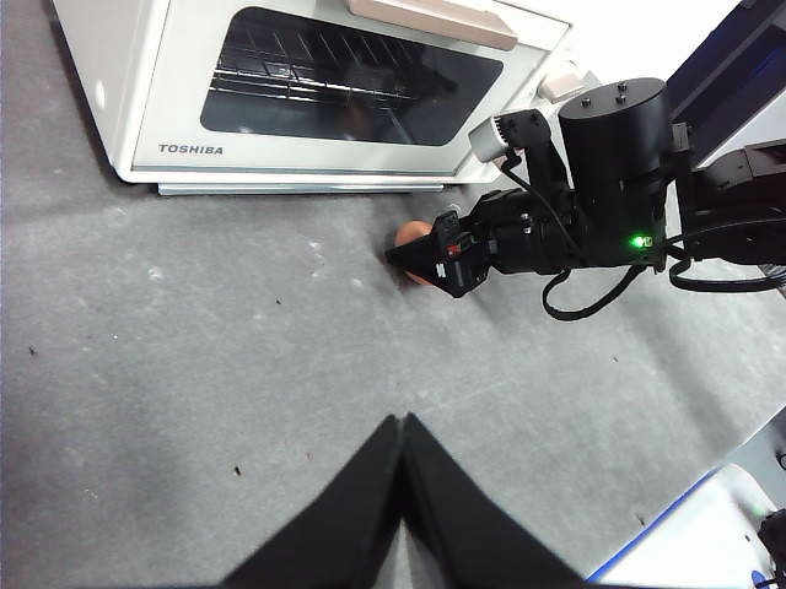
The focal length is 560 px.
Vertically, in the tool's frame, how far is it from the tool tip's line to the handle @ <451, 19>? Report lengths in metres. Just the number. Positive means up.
0.107
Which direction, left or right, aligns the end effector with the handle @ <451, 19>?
right
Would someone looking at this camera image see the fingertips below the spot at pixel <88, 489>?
no
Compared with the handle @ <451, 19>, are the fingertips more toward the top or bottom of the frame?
bottom
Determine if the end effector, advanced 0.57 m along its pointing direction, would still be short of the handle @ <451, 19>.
no
